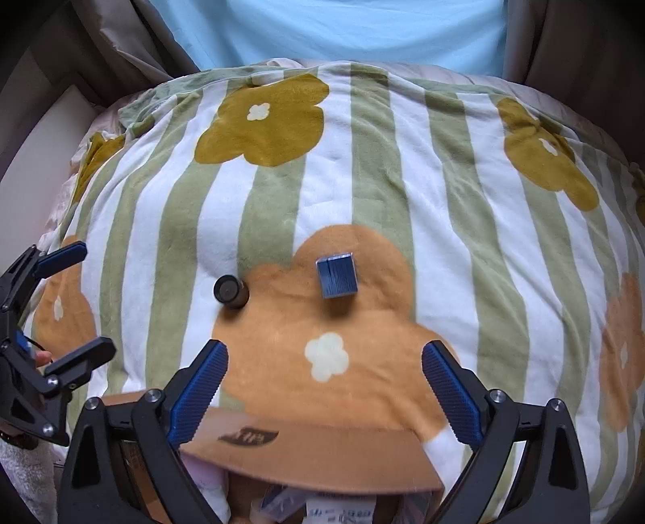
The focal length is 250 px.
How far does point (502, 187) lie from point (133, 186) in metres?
0.486

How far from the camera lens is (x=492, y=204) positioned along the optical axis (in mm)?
217

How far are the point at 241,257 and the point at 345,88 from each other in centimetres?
23.7

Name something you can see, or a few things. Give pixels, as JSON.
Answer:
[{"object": "blue box", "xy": [336, 275]}, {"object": "cardboard box", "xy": [306, 455]}, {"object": "light blue pillow", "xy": [334, 28]}, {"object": "cylinder", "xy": [230, 290]}]

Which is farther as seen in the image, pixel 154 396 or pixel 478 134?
pixel 478 134

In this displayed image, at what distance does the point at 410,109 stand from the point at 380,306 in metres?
0.229

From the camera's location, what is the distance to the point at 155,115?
273 millimetres

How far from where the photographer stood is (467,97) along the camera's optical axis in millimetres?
223

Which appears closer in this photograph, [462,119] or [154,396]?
[154,396]

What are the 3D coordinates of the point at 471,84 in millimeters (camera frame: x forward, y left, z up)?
(220, -203, 251)

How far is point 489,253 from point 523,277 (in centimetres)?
5.2

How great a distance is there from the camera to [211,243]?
0.839ft

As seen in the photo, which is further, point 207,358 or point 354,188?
point 354,188

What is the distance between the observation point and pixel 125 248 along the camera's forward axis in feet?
0.905

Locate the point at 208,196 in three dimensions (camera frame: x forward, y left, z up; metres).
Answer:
(0.261, 0.132, 0.085)

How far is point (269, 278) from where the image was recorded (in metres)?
0.242

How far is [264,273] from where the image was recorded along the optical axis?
0.798ft

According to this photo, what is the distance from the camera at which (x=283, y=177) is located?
251 mm
